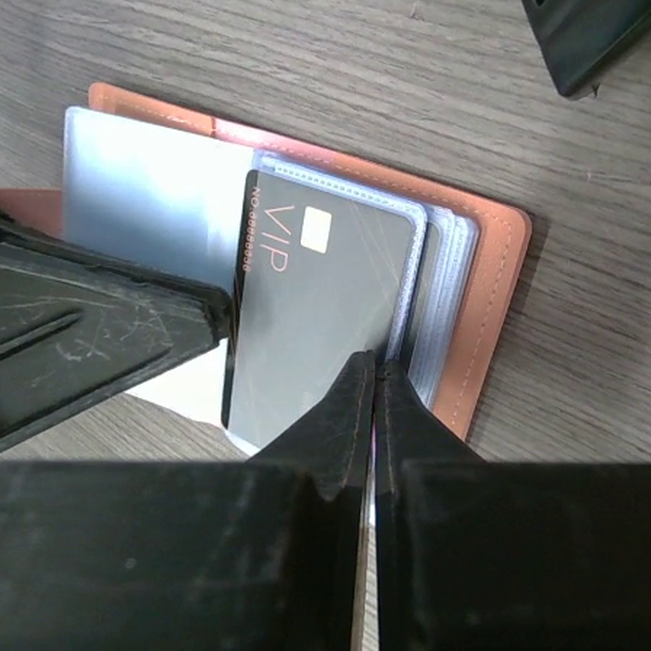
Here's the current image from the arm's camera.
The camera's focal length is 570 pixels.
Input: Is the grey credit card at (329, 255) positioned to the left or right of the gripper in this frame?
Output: left
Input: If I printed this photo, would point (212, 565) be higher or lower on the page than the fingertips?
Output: lower
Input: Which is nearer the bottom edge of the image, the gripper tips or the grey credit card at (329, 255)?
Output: the gripper tips
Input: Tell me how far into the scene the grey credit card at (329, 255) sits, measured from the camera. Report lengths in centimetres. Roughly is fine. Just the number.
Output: 15
